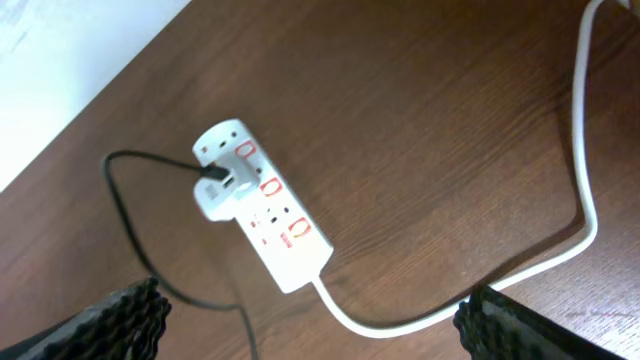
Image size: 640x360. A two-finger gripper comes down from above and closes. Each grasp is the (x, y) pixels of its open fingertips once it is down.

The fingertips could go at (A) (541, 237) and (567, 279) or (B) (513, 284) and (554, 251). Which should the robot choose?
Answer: A

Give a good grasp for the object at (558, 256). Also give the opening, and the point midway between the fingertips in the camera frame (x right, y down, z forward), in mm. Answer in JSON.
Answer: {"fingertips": [[529, 250], [548, 279]], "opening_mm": 28, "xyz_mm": [203, 79, 295]}

